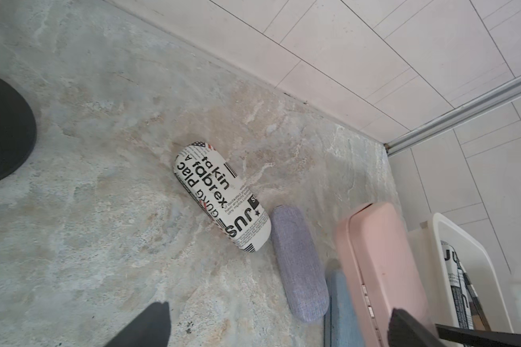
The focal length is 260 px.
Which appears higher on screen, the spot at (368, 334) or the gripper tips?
The gripper tips are higher in the camera image.
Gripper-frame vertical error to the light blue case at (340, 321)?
In the gripper's frame, the vertical correction needed to align with the light blue case at (340, 321) is 0.292 m down.
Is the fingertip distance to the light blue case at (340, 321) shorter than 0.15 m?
no
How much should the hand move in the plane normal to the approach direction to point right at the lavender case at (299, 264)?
The sideways and vertical offset from the gripper's axis to the lavender case at (299, 264) is 0.024 m right and 0.206 m down.
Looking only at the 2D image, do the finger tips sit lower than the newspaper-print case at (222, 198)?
Yes.
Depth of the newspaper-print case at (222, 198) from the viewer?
0.336 m, roughly.
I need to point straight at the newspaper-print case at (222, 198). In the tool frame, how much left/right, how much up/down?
It's 0.075 m left and 0.106 m down in the gripper's frame.
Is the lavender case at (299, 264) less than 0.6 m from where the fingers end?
yes
